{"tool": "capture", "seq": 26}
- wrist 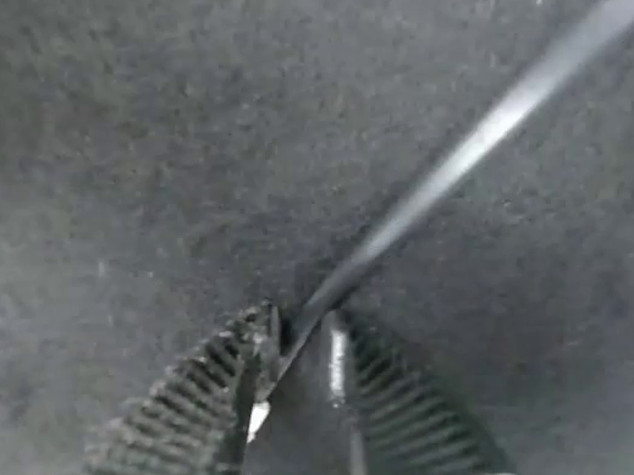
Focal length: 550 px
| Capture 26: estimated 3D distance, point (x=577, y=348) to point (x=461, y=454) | 0.04 m. |
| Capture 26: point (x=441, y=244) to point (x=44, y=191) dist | 0.07 m. |
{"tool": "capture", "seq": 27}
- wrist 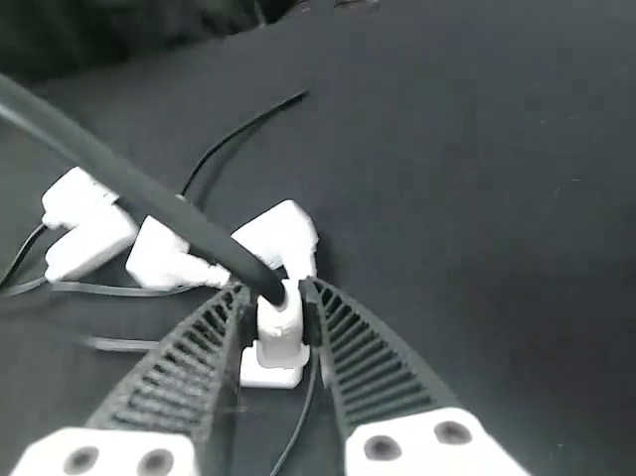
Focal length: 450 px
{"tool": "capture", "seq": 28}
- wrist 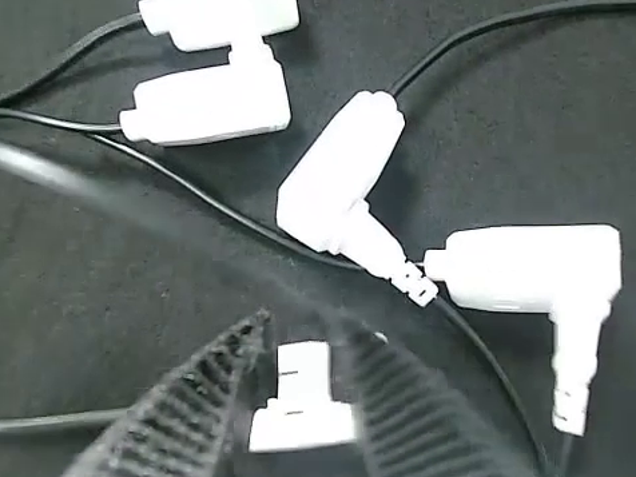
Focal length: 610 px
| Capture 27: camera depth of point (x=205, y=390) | 0.09 m. |
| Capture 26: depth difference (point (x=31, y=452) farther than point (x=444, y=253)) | 0.03 m. |
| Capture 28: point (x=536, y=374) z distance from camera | 0.19 m. |
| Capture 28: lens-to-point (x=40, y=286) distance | 0.21 m. |
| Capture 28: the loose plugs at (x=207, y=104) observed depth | 0.20 m. |
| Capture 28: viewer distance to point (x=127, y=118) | 0.21 m. |
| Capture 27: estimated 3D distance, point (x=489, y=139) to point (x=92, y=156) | 0.25 m. |
